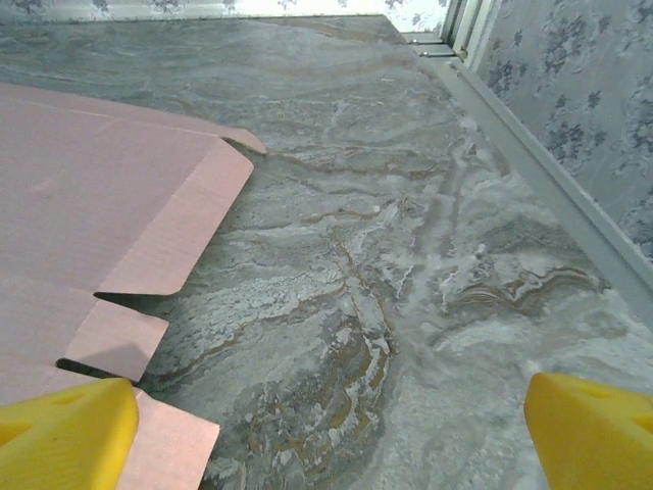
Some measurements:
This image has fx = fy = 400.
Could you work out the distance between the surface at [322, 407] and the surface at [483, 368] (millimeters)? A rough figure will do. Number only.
74
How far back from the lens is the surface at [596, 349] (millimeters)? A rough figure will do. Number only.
188
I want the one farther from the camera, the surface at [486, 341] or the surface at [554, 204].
surface at [554, 204]
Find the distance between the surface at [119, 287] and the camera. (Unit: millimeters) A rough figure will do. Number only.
160
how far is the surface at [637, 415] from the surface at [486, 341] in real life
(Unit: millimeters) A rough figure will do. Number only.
119
